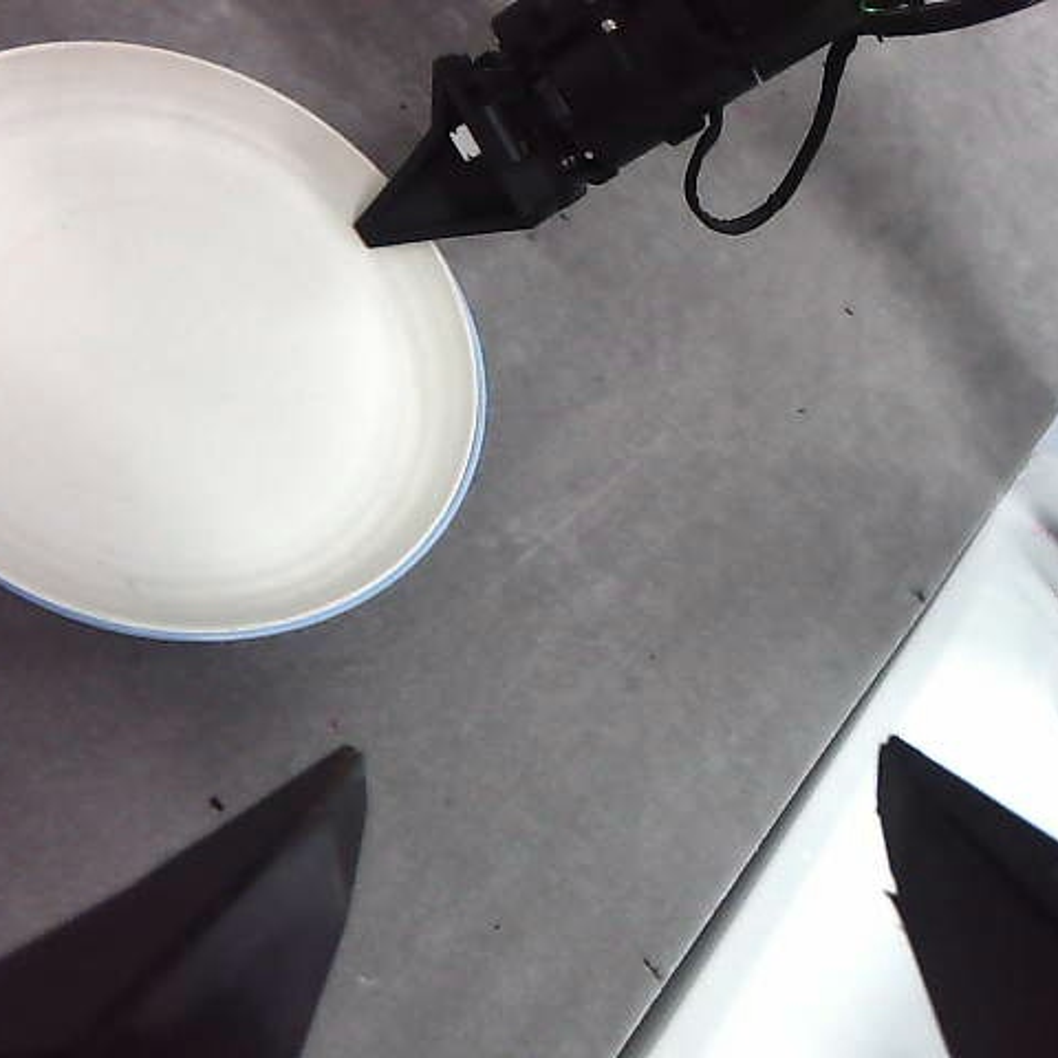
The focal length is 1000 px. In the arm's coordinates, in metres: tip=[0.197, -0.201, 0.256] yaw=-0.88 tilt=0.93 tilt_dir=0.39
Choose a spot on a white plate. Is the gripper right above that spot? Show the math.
White plate: at (199, 413)
Going straight down, the gripper lands at: (351, 970)
Gap right in the image ~ -0.077 m
Gap up in the image ~ 0.162 m
Image right, in the arm's axes = (cos(yaw), sin(yaw)) = (cos(-0.88), sin(-0.88)) = (0.637, -0.771)
Image up, in the arm's axes = (-sin(yaw), cos(yaw)) = (0.771, 0.637)
Move = gap right * image right + gap up * image up = -0.077 * (0.637, -0.771) + 0.162 * (0.771, 0.637) = (0.076, 0.163) m
Goal = tip + move = (0.197, -0.201) + (0.076, 0.163) = (0.273, -0.038) m
Length of the move = sqrt(0.076**2 + 0.163**2) = 0.180 m
Lined up (within 0.02 m)? 0.180 >= 0.02, so no
